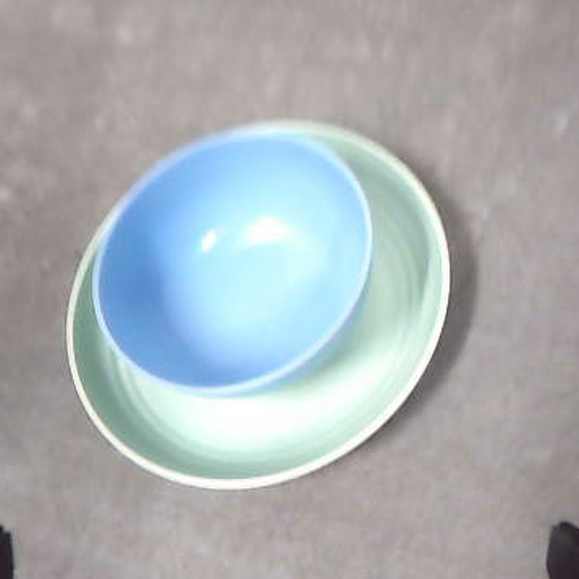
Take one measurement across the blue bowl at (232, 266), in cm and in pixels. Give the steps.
True size ≈ 13.1 cm
Edges: (181, 387), (291, 135)
Apparent size = √((291 - 181)² + (387 - 135)²) = 275 px
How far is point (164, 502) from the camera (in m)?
0.365
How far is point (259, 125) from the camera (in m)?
0.432
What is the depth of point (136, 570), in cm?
35.6
